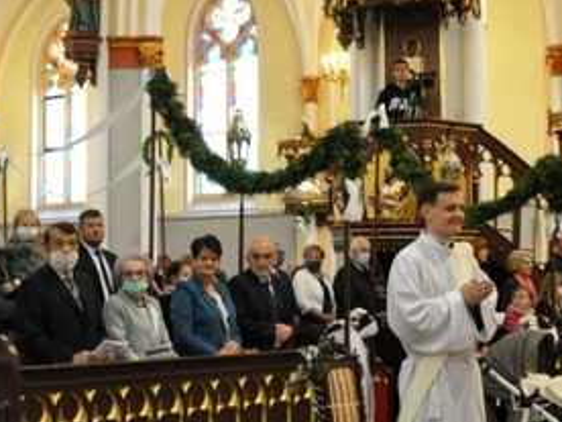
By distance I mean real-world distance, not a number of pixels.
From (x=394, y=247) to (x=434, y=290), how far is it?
667cm

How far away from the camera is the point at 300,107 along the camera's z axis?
2083 centimetres

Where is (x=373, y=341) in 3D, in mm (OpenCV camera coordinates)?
(694, 990, 9570)

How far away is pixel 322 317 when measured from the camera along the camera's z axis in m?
10.1

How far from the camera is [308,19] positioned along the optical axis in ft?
66.9

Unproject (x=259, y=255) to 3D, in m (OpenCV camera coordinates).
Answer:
(-0.15, 0.30, 8.44)

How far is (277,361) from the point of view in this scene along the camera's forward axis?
7.33m

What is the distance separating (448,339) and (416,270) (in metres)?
0.35

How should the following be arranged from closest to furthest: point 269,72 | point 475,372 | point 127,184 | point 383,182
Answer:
1. point 475,372
2. point 383,182
3. point 127,184
4. point 269,72

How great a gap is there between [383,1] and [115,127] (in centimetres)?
501

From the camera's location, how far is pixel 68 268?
22.2 feet

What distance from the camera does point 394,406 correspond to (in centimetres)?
994

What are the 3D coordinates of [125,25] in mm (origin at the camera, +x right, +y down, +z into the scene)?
(-2113, -2511, 16988)

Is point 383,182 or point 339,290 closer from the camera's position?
point 339,290

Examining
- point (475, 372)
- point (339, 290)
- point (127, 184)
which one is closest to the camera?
point (475, 372)

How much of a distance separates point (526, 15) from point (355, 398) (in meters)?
14.6

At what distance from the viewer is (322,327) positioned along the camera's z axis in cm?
952

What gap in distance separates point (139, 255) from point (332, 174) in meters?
1.83

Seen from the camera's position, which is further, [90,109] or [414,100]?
[90,109]

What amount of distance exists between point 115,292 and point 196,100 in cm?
1539

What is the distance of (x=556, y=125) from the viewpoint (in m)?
17.5

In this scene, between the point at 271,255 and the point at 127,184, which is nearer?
the point at 271,255

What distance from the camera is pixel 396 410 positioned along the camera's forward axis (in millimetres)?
9910
